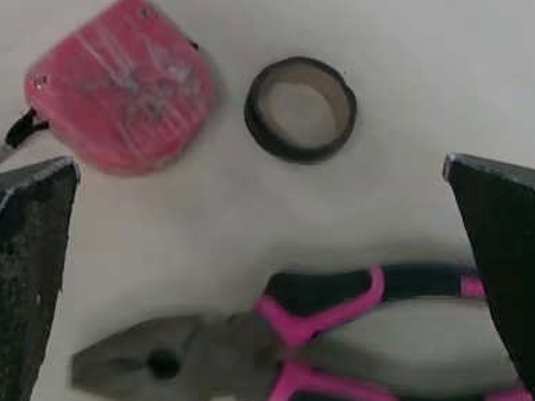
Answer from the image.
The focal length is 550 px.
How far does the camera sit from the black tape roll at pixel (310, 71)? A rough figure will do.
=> The black tape roll at pixel (310, 71) is at a depth of 22 centimetres.
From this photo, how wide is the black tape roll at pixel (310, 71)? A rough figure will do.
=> The black tape roll at pixel (310, 71) measures 4 centimetres across.
